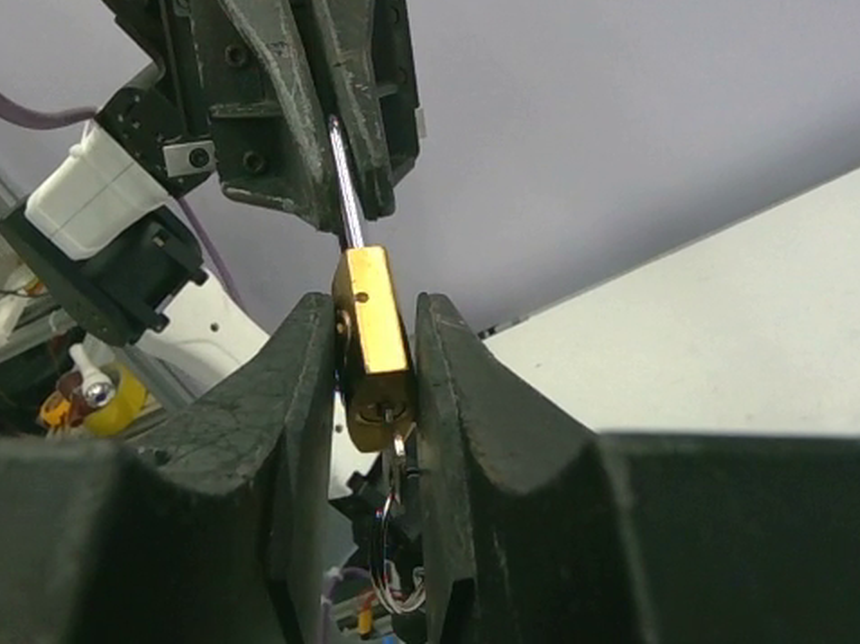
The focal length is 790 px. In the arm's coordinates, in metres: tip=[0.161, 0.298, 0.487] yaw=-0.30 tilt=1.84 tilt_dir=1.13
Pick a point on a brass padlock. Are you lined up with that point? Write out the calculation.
Brass padlock: pixel (372, 329)
Where the gripper would land, going straight down: below the picture
Error right in the picture ~ 0.004 m
Error up in the picture ~ -0.017 m, after correcting for the viewing angle (in raw pixels, the point is above the landing spot)
Picture right, in the arm's axes = (cos(yaw), sin(yaw)) = (cos(-0.30), sin(-0.30)) = (0.955, -0.296)
Picture up, in the arm's axes = (-sin(yaw), cos(yaw)) = (0.296, 0.955)
Move = error right * picture right + error up * picture up = 0.004 * (0.955, -0.296) + (-0.017) * (0.296, 0.955) = (-0.001, -0.017) m
Goal = tip + move = (0.161, 0.298) + (-0.001, -0.017) = (0.160, 0.281) m
Distance to move = sqrt((-0.001)**2 + (-0.017)**2) = 0.017 m
Lined up (within 0.02 m)? 0.017 < 0.02, so yes
